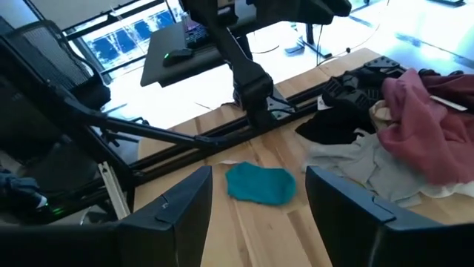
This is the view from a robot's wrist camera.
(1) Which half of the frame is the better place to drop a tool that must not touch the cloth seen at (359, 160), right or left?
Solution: left
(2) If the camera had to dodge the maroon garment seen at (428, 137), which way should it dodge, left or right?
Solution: left
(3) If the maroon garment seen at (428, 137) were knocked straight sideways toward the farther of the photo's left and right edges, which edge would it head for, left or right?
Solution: left
